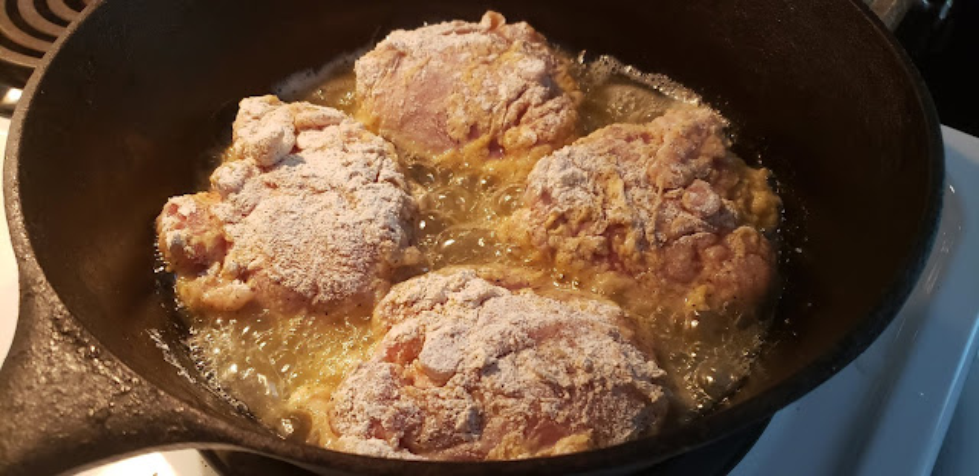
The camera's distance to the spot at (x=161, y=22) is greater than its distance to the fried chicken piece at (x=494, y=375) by 3.3 inches.
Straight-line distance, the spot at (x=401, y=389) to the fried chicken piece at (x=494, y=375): 1.3 inches.
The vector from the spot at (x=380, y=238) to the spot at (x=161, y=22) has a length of 5.4 inches.
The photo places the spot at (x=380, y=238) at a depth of 16.7 inches.
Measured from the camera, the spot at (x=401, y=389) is 14.7 inches away.
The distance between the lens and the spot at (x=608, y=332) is 15.2 inches.
